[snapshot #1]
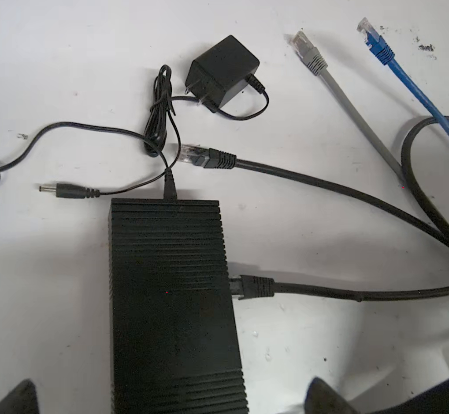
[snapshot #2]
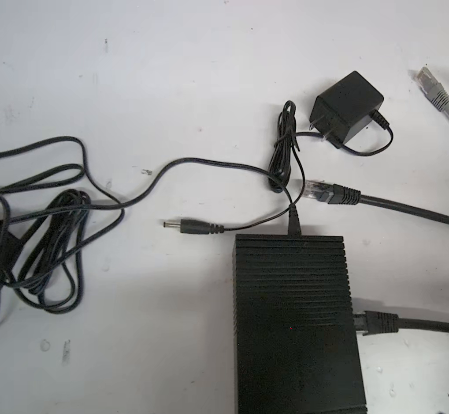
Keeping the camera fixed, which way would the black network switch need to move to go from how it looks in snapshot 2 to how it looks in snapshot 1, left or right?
left
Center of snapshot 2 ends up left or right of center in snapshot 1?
left
